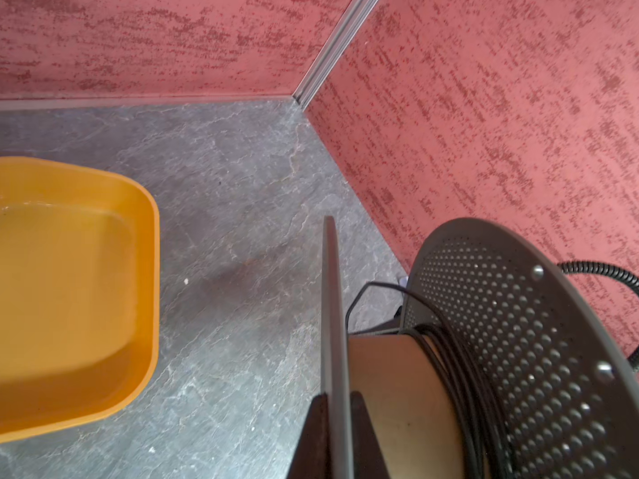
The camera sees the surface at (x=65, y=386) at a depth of 0.316 meters.
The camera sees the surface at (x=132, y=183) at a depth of 0.376 meters.
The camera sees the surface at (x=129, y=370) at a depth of 0.344 meters.
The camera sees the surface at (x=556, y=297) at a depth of 0.083 meters.
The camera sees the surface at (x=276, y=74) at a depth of 0.696 meters.
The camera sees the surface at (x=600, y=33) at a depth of 0.444 meters.
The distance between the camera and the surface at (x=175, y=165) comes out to 0.496 meters.
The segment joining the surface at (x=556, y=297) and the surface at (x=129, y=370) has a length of 0.398 meters.
